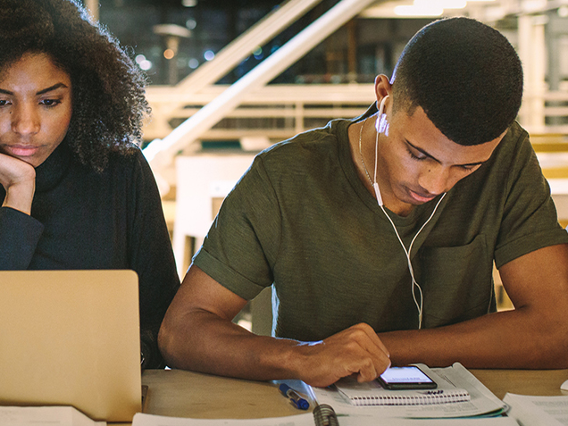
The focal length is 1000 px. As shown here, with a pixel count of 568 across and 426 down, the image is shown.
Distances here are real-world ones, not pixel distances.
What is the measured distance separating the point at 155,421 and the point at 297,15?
455 cm

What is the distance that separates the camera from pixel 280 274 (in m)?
1.77

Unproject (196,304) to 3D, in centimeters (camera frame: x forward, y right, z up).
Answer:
(165, -15, -15)

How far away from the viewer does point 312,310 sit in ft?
5.88

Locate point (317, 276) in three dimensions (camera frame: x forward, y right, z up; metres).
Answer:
(1.77, 0.06, -0.11)

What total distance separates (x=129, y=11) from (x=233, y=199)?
14.1 metres

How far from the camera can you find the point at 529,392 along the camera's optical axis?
4.77 ft

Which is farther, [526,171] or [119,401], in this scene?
[526,171]

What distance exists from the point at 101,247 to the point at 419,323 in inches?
23.3

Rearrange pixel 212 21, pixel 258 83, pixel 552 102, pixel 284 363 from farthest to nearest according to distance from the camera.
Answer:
1. pixel 212 21
2. pixel 552 102
3. pixel 258 83
4. pixel 284 363

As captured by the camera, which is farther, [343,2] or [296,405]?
[343,2]

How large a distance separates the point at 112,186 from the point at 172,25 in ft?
45.4

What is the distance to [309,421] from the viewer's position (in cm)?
124

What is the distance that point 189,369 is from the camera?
1.55m

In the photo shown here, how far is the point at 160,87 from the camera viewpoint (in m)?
7.94

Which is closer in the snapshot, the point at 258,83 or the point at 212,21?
the point at 258,83

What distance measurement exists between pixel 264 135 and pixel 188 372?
7282 mm

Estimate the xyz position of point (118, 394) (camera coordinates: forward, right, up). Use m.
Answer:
(1.25, -0.21, -0.23)

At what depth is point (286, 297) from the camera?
1.78 meters

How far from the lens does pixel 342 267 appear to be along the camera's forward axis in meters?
1.76

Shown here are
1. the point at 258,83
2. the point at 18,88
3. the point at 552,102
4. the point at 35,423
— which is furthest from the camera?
the point at 552,102

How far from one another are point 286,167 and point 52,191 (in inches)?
17.5

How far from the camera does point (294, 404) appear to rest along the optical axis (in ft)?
4.42
